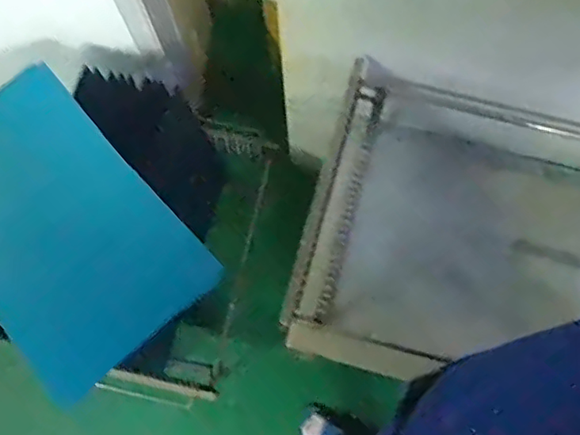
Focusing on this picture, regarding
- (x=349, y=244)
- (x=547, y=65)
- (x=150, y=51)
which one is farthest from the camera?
(x=150, y=51)

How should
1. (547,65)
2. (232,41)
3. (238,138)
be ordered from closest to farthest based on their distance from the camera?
(547,65)
(238,138)
(232,41)

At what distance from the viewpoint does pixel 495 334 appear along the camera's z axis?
981mm

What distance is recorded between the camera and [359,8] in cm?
83.6

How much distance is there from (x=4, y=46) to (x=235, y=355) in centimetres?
90.8

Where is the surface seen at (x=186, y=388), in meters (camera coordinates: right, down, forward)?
(-0.221, 0.366, 1.255)

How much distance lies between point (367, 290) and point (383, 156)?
0.256 m

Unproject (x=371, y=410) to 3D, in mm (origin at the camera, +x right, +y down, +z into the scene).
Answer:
(200, 474, 1445)

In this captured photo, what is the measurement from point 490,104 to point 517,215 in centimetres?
23.5

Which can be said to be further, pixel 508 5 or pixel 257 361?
pixel 257 361

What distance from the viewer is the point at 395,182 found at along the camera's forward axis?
1.076 metres

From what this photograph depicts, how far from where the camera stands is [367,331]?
96.7 centimetres

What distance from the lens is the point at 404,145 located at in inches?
43.23

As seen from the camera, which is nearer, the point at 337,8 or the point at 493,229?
the point at 337,8

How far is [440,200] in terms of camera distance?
1078 mm

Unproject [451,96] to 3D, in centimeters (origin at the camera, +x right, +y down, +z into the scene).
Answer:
(25.8, -19.4, 93.1)

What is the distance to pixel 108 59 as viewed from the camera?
4.524ft

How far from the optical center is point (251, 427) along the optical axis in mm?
1406

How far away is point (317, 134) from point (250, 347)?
0.561 metres

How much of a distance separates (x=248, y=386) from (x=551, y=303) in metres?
0.737

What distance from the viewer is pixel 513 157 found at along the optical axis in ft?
3.529

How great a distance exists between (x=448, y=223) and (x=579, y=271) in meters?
0.236

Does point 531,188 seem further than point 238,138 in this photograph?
No
